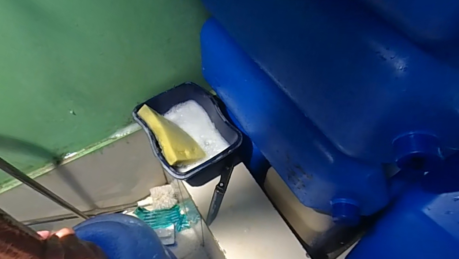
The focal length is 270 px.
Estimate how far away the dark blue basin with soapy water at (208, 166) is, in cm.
59.1
